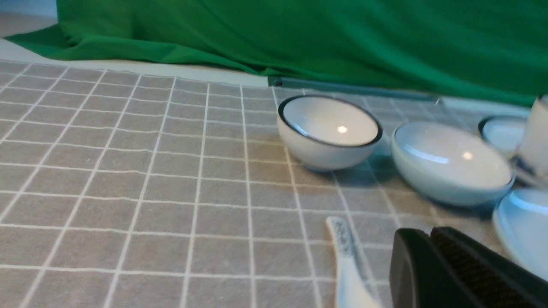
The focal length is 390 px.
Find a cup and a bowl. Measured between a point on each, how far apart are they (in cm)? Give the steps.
Cup: at (533, 146), depth ≈ 49.7 cm
Bowl: at (330, 131), depth ≈ 44.9 cm
Difference in the image plane ≈ 26.7 cm
Depth difference = 49.7 - 44.9 = 4.8 cm
Total distance = √(difference in the image plane² + depth difference²) = √(26.7² + 4.8²) = 27.1 cm
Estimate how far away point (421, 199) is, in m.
0.403
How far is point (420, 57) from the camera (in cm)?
65.2
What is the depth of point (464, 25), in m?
0.631
